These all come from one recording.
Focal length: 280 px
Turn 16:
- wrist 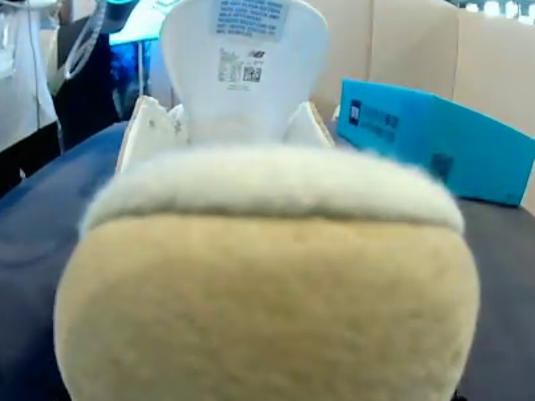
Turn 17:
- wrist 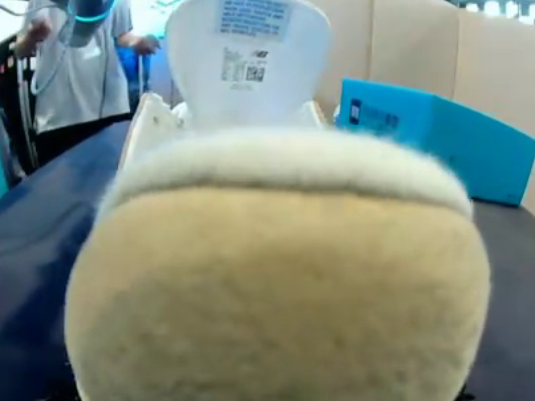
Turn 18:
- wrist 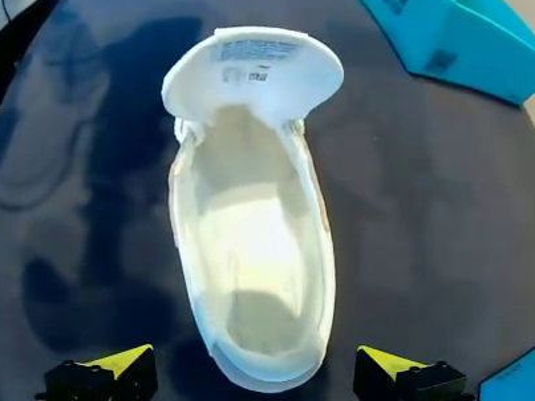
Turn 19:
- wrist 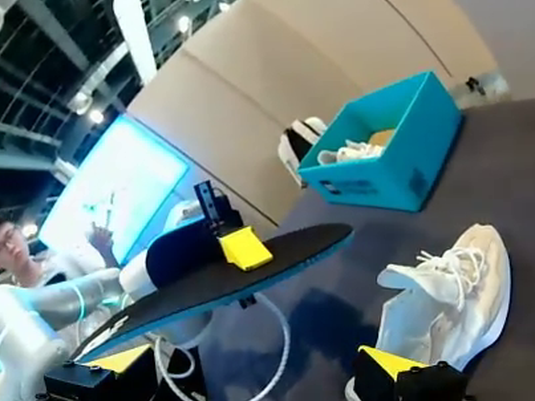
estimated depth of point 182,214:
36.5 cm.
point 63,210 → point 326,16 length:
244.7 cm.
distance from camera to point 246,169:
211.2 cm.
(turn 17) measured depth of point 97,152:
48.7 cm.
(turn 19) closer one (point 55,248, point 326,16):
Point 55,248.
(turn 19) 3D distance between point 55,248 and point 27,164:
454.2 cm.
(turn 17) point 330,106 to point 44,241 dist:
199.4 cm.
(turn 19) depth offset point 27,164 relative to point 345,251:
357.5 cm.
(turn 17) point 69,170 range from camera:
39.0 cm.
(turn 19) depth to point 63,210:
153.0 cm.
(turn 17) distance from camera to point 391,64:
178.0 cm.
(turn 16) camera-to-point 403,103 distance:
38.0 cm.
